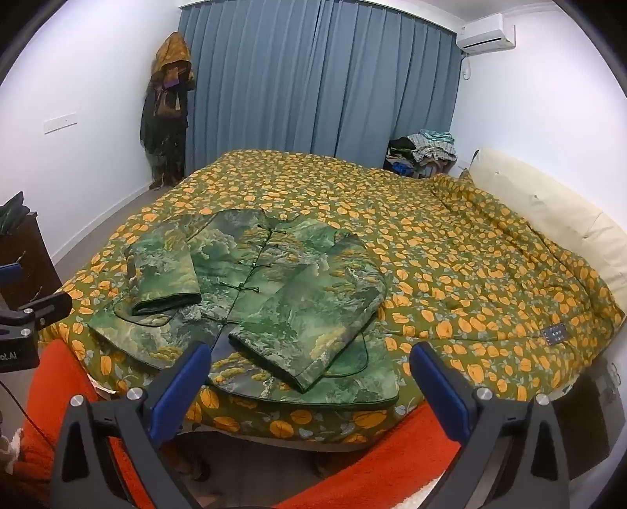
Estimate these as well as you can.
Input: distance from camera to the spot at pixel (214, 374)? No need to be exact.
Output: Depth: 30 cm.
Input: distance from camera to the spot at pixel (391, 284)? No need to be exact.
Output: Depth: 61 cm.
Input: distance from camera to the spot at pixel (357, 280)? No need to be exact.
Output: Depth: 50 cm.
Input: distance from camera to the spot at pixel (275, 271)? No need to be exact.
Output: Depth: 54 cm.
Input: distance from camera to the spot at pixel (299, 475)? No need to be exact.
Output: Depth: 57 cm.
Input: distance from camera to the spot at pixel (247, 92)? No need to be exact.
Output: Depth: 202 cm.
